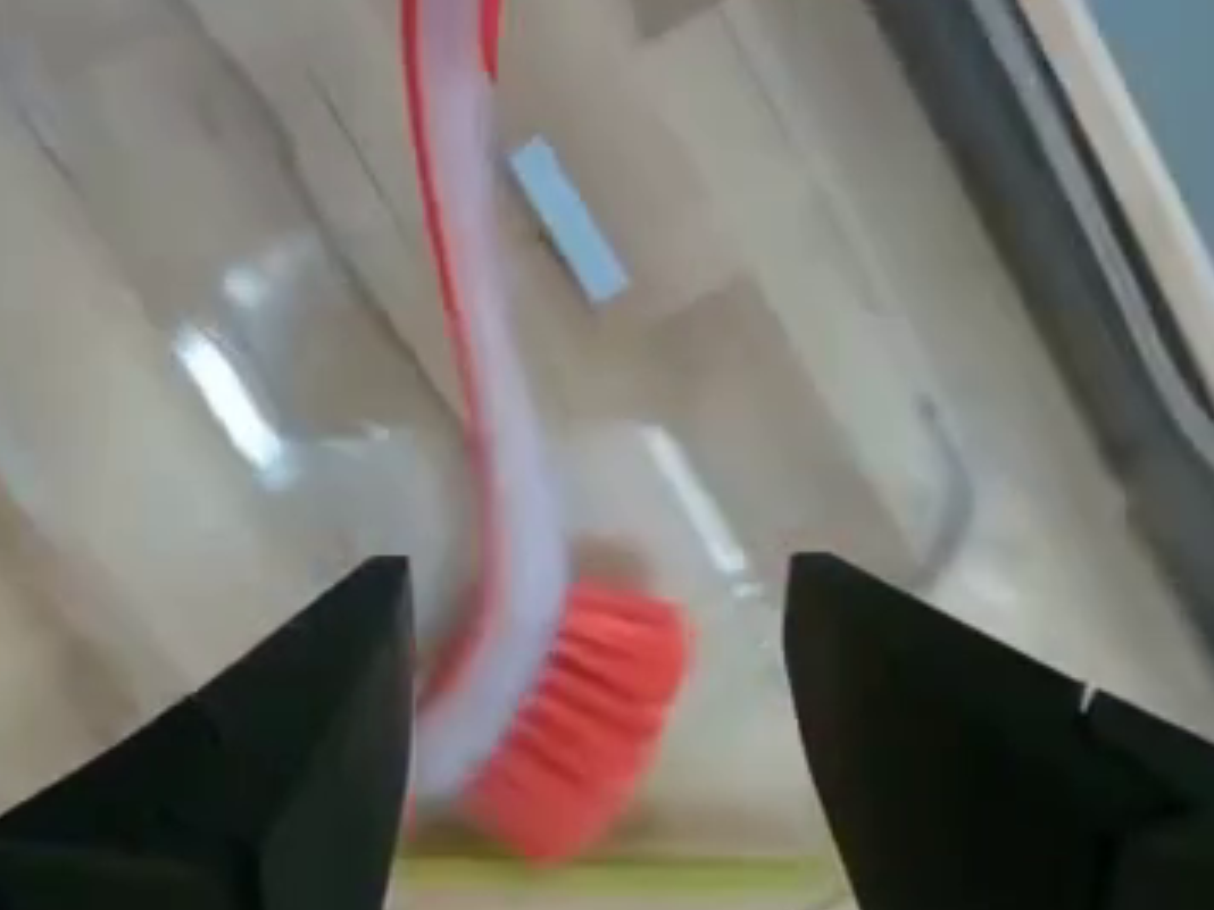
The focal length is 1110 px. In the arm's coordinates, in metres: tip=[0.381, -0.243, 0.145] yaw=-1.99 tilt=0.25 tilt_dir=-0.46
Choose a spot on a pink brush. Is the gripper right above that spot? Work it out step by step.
Pink brush: at (468, 264)
Where the gripper would land: (557, 432)
Offset right in the picture ≈ -0.020 m
Offset up in the picture ≈ 0.038 m
Picture right, in the arm's axes = (cos(yaw), sin(yaw)) = (cos(-1.99), sin(-1.99)) = (-0.407, -0.913)
Picture up, in the arm's axes = (-sin(yaw), cos(yaw)) = (0.913, -0.407)
Move = offset right · picture right + offset up · picture up = -0.020 · (-0.407, -0.913) + 0.038 · (0.913, -0.407) = (0.043, 0.003) m
Goal = tip + move = (0.381, -0.243) + (0.043, 0.003) = (0.424, -0.240) m
Length of the move = √(0.043² + 0.003²) = 0.043 m
Lined up (within 0.02 m)? 0.043 ≥ 0.02, so no
